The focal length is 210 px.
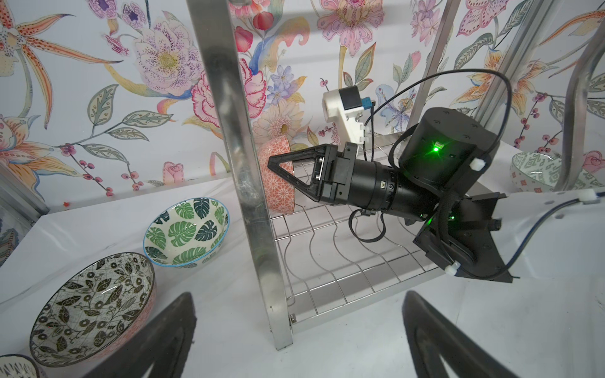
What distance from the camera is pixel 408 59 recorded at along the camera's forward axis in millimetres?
531

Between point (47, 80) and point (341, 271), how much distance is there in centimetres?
56.1

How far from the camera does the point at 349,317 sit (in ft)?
0.911

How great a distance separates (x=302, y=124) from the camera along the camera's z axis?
0.540 m

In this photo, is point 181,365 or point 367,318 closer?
point 181,365

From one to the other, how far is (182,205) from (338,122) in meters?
0.284

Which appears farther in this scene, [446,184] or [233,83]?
[446,184]

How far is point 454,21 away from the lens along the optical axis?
1.663 feet

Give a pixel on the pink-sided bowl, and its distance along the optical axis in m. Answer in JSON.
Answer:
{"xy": [278, 198], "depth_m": 0.291}

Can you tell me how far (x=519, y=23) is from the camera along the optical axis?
0.544 m

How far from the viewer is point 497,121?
658mm

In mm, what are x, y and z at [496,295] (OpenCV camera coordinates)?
(272, 144, 293)

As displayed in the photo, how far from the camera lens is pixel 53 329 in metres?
0.239

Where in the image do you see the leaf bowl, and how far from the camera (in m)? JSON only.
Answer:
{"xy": [186, 231], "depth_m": 0.366}

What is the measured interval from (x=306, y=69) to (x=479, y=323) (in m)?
0.499

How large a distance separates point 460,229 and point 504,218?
0.034 m

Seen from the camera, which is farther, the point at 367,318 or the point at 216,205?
the point at 216,205

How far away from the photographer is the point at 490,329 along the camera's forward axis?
0.265 meters

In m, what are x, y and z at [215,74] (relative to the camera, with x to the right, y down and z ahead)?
(-0.049, -0.060, 0.124)
